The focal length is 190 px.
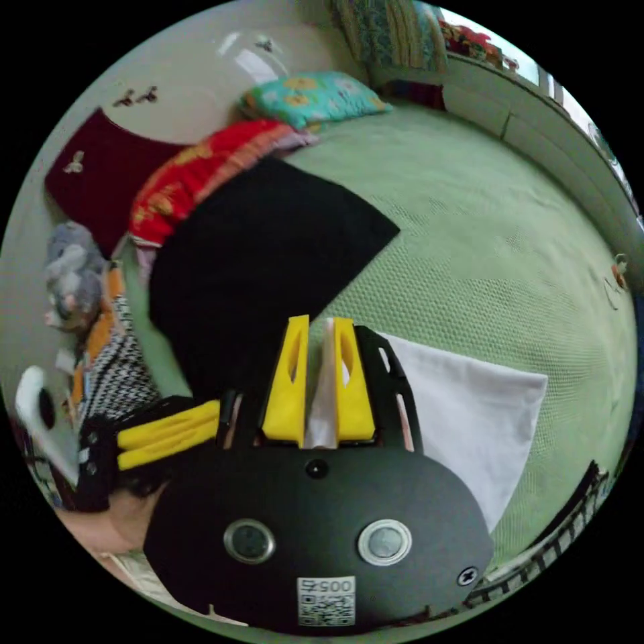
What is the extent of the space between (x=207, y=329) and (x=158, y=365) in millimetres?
191

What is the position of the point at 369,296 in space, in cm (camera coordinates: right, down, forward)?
(6.0, -3.6, 22.7)

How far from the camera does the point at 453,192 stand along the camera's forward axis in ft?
0.836

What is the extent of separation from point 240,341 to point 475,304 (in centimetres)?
31.0

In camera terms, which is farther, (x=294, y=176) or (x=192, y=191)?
(x=192, y=191)

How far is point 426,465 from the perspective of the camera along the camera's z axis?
0.043 m

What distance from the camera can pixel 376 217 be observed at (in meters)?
0.245

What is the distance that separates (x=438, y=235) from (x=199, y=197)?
0.532 meters

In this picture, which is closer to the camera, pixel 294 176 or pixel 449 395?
pixel 449 395

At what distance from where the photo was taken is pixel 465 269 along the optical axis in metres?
0.209

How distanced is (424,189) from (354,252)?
221 mm

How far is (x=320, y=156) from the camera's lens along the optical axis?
0.367m

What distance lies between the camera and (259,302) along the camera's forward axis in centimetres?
22.8

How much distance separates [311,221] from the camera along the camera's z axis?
23.7 cm

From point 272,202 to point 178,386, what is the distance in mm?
344

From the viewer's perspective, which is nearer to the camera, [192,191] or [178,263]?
[178,263]

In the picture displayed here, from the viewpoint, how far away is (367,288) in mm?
230

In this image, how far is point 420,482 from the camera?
3.9cm

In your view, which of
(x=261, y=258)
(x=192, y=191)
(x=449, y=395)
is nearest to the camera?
(x=449, y=395)

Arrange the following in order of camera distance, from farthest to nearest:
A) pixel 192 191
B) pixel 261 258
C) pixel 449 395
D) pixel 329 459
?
pixel 192 191
pixel 261 258
pixel 449 395
pixel 329 459

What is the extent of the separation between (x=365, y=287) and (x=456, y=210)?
237mm

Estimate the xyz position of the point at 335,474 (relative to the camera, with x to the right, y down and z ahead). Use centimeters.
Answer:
(0.4, 4.2, 4.3)

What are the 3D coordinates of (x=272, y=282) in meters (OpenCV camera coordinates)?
(-0.063, -0.054, 0.230)
